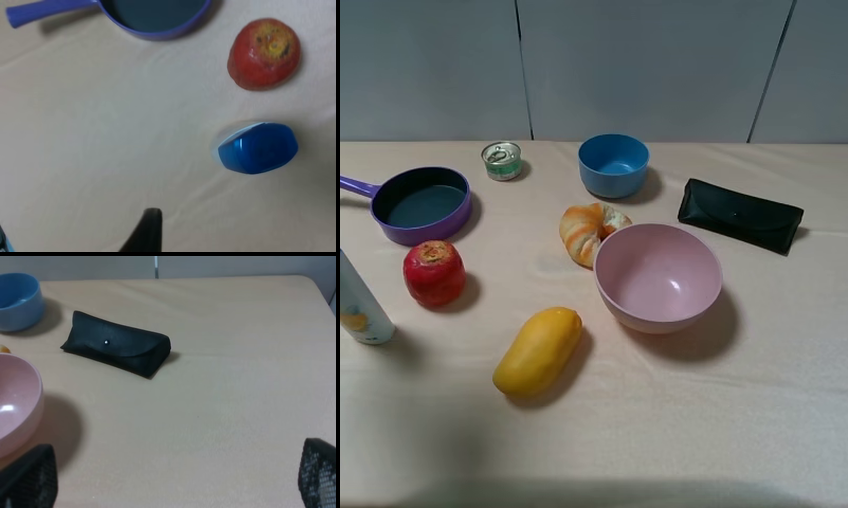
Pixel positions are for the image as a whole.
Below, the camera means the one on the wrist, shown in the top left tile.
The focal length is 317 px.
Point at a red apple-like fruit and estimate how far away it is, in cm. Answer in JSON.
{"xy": [264, 53], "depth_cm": 31.9}
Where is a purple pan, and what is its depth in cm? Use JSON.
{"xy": [157, 33], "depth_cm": 36.7}
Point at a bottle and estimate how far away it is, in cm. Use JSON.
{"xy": [258, 147], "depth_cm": 22.8}
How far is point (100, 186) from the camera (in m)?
0.411
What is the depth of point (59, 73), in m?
0.417
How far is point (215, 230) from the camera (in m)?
0.394
